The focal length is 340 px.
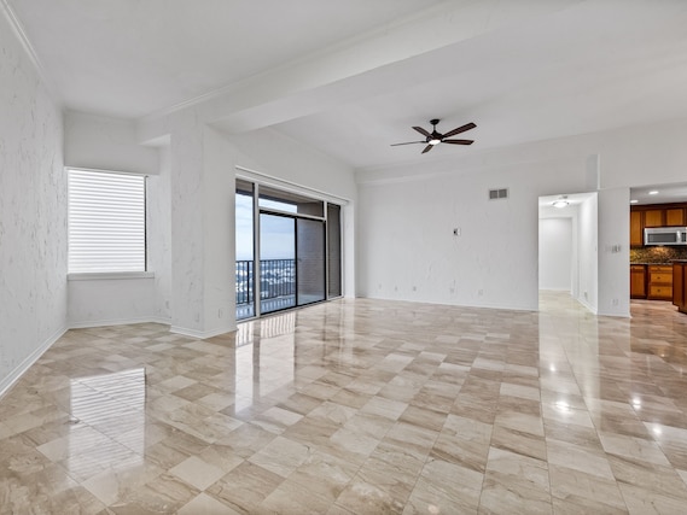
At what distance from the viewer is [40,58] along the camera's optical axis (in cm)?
344

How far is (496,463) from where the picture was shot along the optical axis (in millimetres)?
1906

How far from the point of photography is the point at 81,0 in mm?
2693

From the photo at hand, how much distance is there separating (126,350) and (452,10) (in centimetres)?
486

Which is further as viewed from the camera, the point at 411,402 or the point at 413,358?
the point at 413,358

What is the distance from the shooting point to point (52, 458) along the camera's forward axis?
1.83 meters

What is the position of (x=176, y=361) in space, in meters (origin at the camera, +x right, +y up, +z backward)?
(-1.82, -1.13, -3.57)

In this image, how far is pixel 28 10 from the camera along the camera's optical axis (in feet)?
9.12

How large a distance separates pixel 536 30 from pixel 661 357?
3.69m

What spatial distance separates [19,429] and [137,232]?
3.83 meters

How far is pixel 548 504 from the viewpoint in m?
1.60

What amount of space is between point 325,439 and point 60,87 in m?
5.13

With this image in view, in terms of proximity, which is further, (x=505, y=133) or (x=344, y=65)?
(x=505, y=133)

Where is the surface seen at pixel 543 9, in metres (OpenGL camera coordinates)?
(1.44, 1.80, -2.53)

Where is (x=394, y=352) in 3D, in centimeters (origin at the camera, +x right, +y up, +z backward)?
(58, -111, -396)

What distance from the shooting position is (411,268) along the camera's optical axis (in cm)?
816

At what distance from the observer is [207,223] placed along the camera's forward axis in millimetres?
4499

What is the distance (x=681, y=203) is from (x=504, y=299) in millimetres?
5800

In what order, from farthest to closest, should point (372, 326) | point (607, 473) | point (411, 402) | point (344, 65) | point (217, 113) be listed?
1. point (372, 326)
2. point (217, 113)
3. point (344, 65)
4. point (411, 402)
5. point (607, 473)

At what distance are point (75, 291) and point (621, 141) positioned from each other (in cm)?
927

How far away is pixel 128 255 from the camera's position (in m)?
5.34

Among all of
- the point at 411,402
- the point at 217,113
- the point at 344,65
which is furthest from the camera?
the point at 217,113

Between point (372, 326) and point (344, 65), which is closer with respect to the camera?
point (344, 65)
